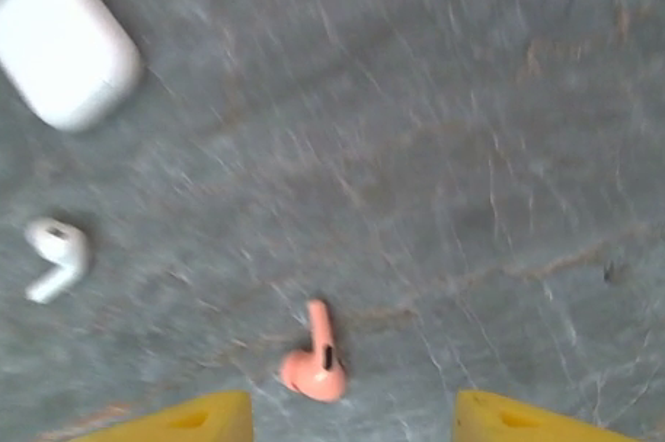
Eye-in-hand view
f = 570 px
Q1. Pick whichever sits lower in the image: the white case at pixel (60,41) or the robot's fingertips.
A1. the robot's fingertips

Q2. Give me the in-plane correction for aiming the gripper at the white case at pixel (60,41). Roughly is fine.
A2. left: 10 centimetres, then up: 4 centimetres

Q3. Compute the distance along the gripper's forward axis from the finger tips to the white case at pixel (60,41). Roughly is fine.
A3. approx. 14 centimetres

